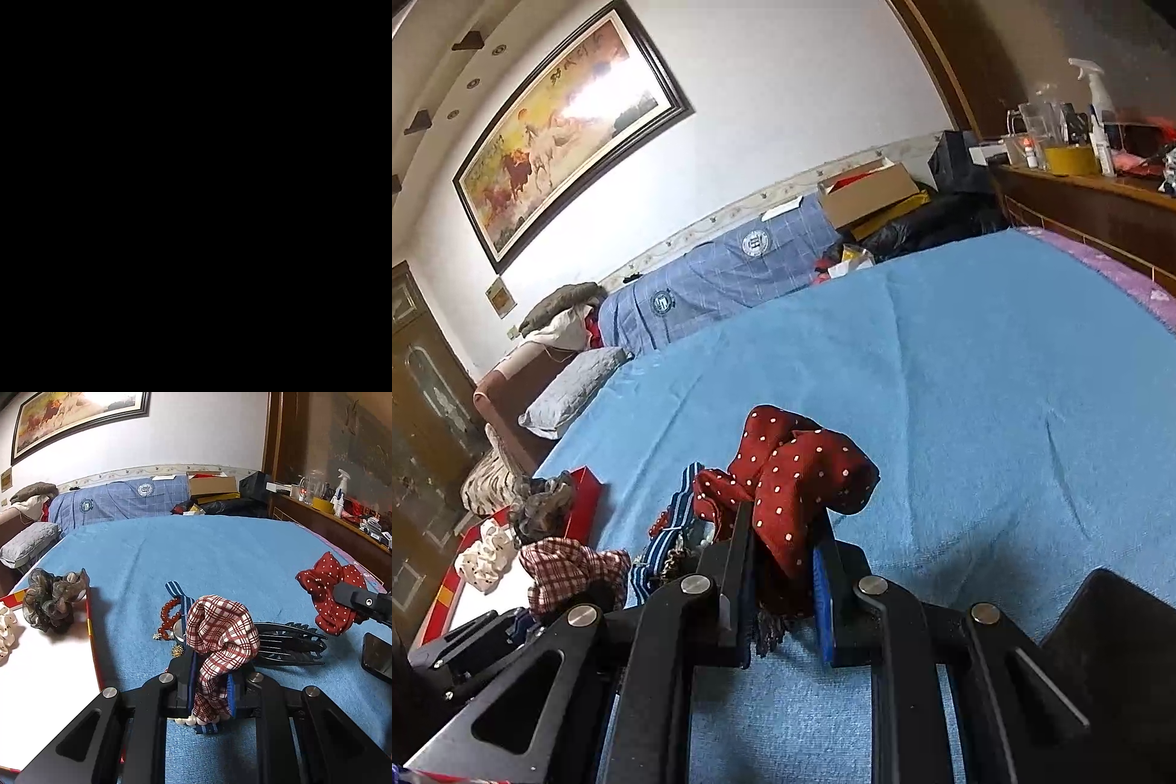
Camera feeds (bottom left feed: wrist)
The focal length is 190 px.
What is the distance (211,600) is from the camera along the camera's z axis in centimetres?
8.5

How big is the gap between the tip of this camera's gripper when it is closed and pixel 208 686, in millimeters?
46

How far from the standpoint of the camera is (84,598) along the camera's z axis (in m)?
0.242

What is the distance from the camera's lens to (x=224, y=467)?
1514 millimetres

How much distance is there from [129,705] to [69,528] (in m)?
1.854

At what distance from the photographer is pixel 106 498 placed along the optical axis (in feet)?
4.487

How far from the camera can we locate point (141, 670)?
16.6 cm

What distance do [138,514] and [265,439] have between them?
1293 millimetres

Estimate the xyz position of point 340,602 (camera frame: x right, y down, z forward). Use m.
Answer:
(0.118, 0.012, 0.119)

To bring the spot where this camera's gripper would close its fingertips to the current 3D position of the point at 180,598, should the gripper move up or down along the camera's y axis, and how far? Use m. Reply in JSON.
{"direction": "up", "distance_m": 0.024}

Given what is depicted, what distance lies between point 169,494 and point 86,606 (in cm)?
142.8

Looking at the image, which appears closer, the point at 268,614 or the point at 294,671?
the point at 294,671

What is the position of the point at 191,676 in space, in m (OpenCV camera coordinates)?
(-0.003, 0.041, 0.079)

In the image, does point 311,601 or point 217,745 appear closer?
point 217,745

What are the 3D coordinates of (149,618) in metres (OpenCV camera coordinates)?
(-0.058, 0.037, 0.225)

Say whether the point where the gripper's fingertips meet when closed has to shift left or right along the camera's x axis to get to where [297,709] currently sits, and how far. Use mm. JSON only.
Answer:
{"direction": "right", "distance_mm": 31}

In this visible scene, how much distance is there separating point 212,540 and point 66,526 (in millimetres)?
1645

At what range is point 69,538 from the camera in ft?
1.521

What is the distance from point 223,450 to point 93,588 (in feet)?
5.911

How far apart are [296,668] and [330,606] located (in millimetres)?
82

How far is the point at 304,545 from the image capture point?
0.450 m

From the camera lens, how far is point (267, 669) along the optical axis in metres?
0.168

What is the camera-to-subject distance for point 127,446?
1305 mm

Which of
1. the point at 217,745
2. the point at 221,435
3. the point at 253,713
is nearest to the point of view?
the point at 253,713

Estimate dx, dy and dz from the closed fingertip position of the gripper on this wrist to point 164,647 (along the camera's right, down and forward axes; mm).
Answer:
(-45, 25, 63)

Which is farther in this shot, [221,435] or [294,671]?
[221,435]

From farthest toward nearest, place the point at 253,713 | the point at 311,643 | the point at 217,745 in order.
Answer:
1. the point at 311,643
2. the point at 217,745
3. the point at 253,713
